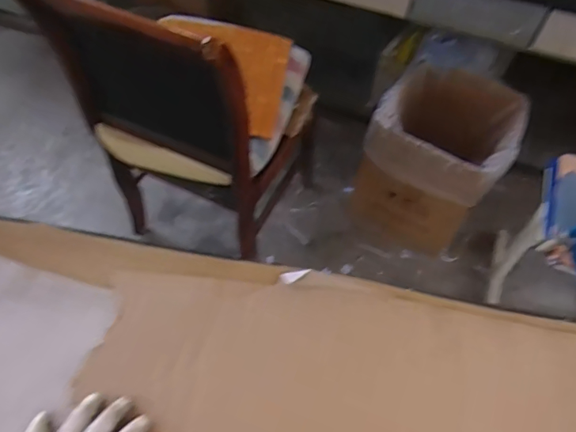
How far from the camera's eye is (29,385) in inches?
21.54

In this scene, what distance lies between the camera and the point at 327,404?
58.3 centimetres

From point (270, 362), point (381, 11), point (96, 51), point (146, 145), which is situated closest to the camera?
point (270, 362)

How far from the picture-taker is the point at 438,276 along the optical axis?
149.9 cm

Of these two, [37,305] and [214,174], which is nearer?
[37,305]

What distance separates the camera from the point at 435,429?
1.819ft

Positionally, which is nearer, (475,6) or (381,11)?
(475,6)

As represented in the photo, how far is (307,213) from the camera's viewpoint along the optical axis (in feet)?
5.42

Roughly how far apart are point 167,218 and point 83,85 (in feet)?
2.05

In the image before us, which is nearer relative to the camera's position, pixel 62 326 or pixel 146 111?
pixel 62 326

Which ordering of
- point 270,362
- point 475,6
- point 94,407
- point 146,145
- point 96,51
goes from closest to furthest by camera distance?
point 94,407 < point 270,362 < point 96,51 < point 146,145 < point 475,6

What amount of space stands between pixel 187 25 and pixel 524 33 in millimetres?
956

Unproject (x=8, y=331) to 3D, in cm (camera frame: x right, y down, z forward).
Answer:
(-33.6, 13.9, 57.4)

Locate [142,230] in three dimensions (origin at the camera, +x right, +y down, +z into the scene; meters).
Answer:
(-0.477, 0.048, 1.570)

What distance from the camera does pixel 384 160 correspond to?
4.479ft

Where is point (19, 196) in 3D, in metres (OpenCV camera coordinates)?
(-0.920, -0.066, 1.635)

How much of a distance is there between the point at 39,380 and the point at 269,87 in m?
0.90

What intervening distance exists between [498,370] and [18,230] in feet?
2.12

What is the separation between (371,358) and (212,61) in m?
0.49

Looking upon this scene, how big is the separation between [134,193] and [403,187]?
828 mm

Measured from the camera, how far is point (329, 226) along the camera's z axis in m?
1.65

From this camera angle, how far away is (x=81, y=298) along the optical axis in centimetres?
59.8

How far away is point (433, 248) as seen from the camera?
150.3cm
